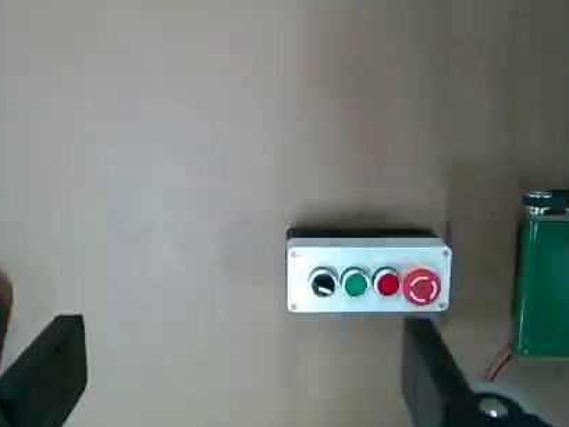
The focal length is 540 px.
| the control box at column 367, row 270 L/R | right |
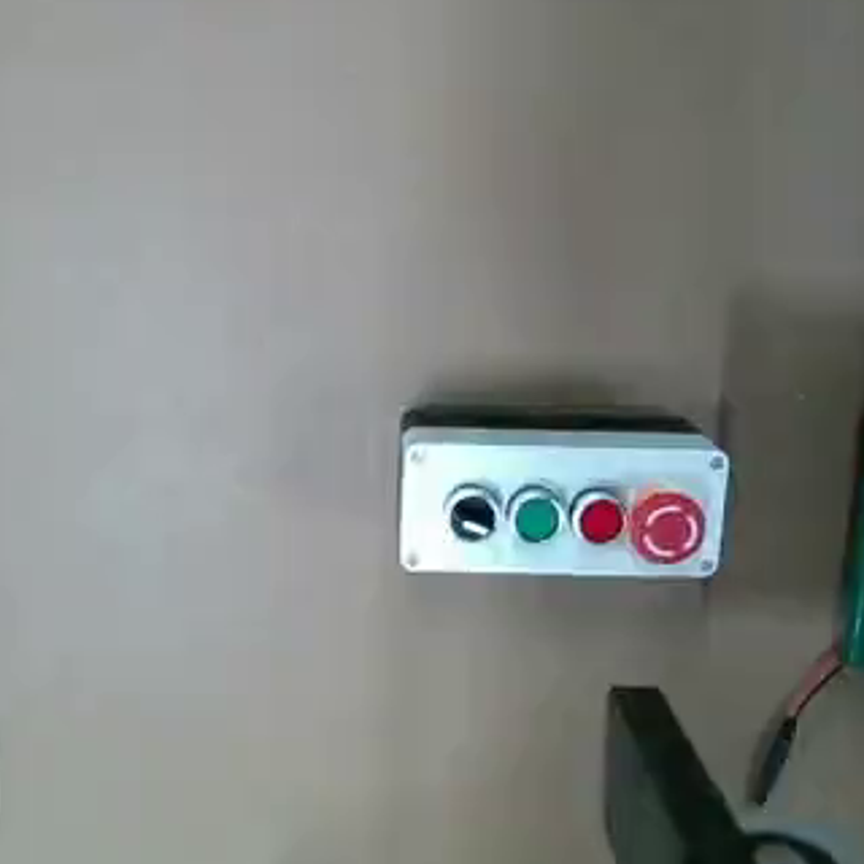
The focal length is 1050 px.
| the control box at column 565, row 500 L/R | right |
